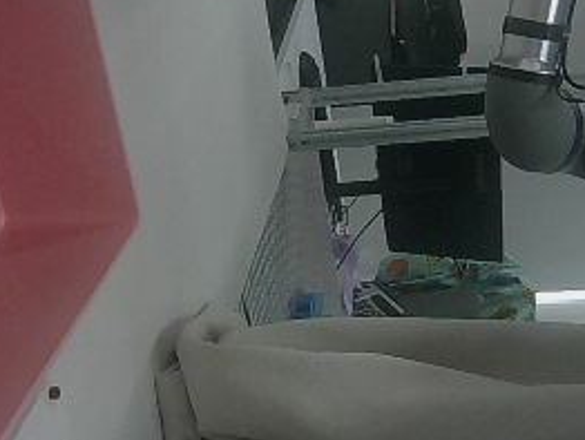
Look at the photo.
What's the distance from my viewpoint to the spot at (x=411, y=434)? [metres]
1.02
Under 5 m from the camera, the spot at (x=382, y=94)?
Yes.
Say how far the spot at (x=300, y=436) is from the spot at (x=369, y=117). [metres]
1.66
The spot at (x=411, y=434) from the spot at (x=242, y=208), distance? [metres]
0.57
Depth reading at the spot at (x=300, y=436)? [metres]
1.04
how far between the spot at (x=530, y=83) and the spot at (x=311, y=255)
[metres]
0.83
Hey, which is nearer the camera, the spot at (x=369, y=117) or the spot at (x=530, y=83)?
spot at (x=530, y=83)
From the camera, how far is the spot at (x=311, y=255)? [metres]
2.03
